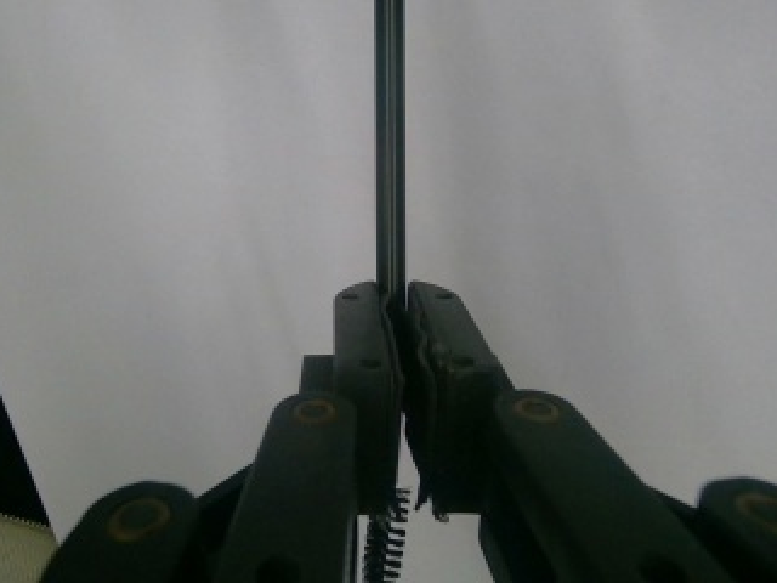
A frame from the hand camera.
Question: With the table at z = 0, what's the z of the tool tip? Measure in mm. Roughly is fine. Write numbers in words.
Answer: sixty-nine millimetres

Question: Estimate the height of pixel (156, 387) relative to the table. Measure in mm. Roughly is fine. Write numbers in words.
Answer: zero millimetres

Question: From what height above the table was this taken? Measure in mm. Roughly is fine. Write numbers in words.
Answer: one hundred eighty-one millimetres

